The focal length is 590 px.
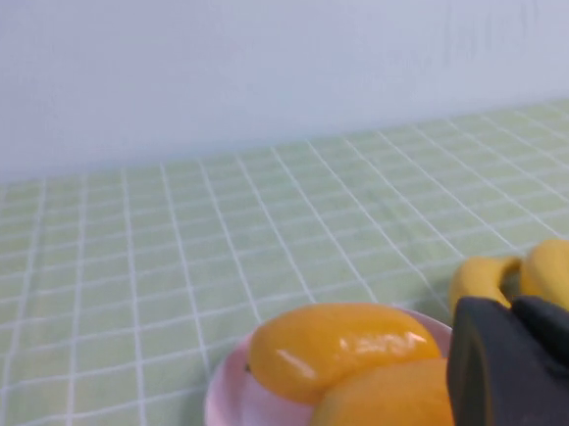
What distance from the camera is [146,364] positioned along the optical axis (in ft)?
1.45

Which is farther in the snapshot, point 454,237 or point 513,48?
point 513,48

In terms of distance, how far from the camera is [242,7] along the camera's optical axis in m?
0.69

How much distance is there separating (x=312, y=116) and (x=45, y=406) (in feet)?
1.61

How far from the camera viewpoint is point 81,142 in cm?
72.6

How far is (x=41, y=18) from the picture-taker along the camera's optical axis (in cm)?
64.3

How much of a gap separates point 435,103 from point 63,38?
473 mm

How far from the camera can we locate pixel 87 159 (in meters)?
0.74

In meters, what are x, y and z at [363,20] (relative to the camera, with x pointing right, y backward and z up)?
(0.095, -0.728, 0.234)

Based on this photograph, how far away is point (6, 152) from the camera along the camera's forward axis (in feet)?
2.34

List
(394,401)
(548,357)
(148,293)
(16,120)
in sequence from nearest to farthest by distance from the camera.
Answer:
(548,357), (394,401), (148,293), (16,120)

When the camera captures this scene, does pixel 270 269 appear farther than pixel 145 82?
No

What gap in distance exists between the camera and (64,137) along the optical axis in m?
0.72

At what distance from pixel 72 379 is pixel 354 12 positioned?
52.0cm

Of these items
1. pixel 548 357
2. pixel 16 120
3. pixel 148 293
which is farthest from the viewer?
pixel 16 120

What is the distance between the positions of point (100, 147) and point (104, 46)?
125 mm

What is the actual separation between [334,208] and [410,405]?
1.095ft

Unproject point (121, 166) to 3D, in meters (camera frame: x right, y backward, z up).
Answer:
(-0.205, -0.747, 0.058)

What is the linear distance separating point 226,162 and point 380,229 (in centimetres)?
25.2

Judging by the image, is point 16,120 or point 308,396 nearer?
point 308,396

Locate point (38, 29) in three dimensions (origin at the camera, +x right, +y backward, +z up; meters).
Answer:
(-0.266, -0.648, 0.199)

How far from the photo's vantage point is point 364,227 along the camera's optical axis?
0.59 metres

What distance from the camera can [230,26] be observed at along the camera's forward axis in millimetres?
694
